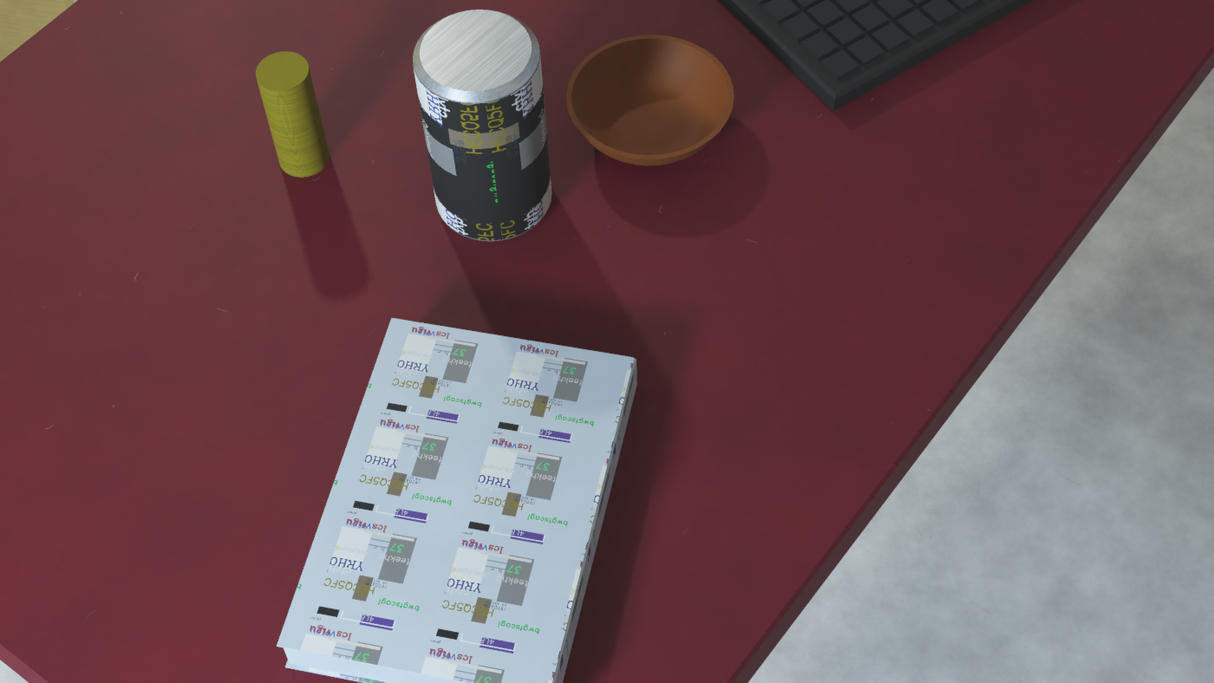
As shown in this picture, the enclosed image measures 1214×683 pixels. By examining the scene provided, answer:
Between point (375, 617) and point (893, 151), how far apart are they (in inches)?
16.20

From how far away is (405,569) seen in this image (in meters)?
0.869

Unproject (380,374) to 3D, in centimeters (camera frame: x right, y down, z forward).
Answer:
(-11.7, 1.7, 93.4)

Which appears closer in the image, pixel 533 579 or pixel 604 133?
pixel 533 579

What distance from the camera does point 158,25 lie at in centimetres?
111.8

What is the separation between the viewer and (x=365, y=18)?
111.7 centimetres

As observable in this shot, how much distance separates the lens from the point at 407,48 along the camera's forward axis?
3.613 ft

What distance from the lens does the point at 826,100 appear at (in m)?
1.060

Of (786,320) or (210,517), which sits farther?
(786,320)

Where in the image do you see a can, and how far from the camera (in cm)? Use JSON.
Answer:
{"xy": [484, 123], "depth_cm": 92.8}

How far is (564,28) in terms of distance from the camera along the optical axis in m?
1.107

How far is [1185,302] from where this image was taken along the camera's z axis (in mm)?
1894

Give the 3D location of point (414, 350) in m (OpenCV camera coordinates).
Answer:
(-0.100, 0.005, 0.942)

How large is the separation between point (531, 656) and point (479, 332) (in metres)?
0.188

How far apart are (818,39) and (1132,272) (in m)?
0.956

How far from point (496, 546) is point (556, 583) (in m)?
0.036

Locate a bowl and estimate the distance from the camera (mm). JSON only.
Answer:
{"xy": [649, 99], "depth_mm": 1066}

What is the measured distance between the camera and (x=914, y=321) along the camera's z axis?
0.974 meters

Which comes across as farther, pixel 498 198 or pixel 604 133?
pixel 604 133
